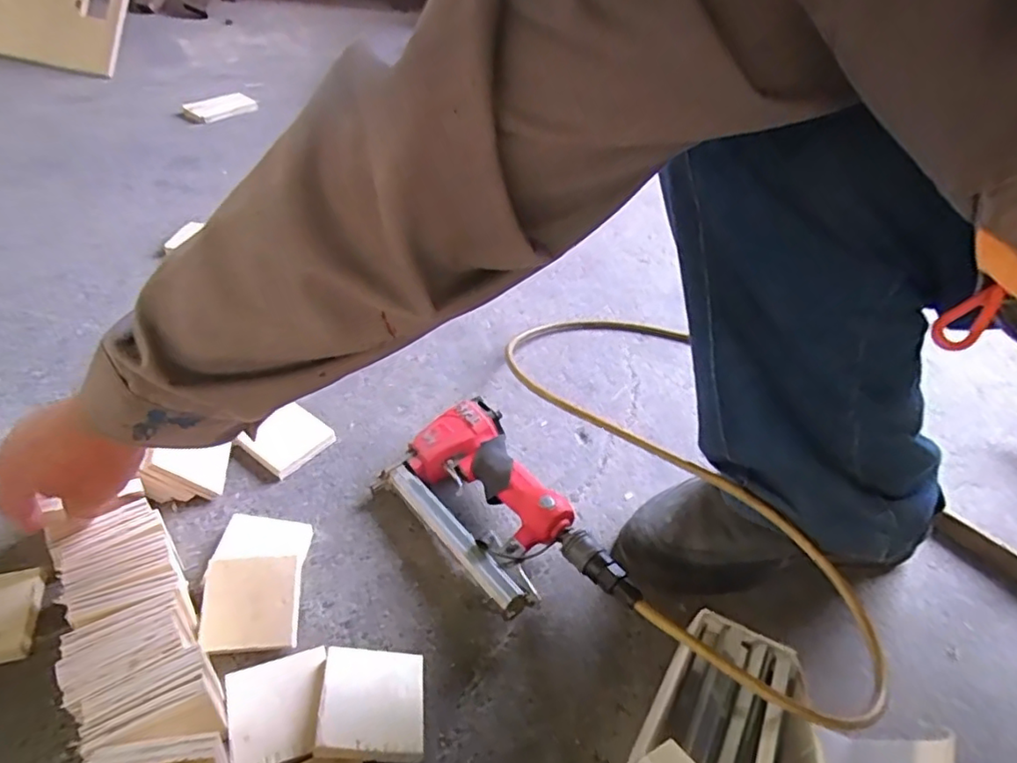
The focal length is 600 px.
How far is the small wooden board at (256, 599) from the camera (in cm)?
48.2
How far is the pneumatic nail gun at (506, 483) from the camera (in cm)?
54.5
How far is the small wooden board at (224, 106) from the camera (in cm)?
133.0
